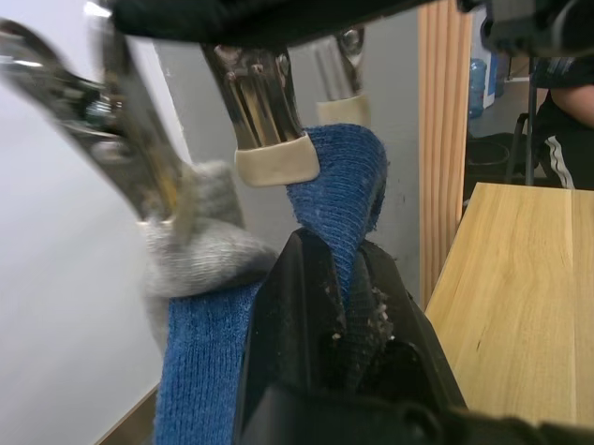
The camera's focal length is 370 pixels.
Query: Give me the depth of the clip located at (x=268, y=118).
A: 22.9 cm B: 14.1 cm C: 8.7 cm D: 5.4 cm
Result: C
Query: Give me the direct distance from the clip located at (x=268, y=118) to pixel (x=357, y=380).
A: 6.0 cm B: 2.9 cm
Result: A
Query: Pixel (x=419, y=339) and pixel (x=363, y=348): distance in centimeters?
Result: 1.0 cm
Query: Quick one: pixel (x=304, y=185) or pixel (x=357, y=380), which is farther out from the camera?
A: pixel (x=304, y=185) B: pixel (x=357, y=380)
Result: A
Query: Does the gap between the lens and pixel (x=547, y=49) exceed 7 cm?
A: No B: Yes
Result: B
